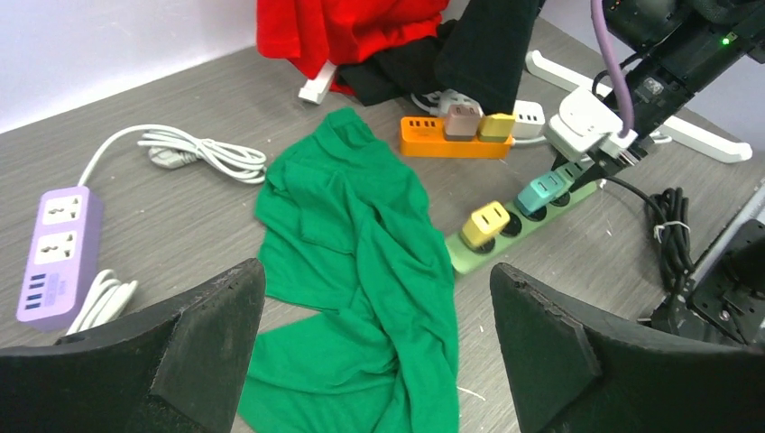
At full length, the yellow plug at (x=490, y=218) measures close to 2 in.
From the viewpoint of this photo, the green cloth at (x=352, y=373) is 15 in away.
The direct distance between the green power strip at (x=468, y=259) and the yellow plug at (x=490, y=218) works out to 2 in.
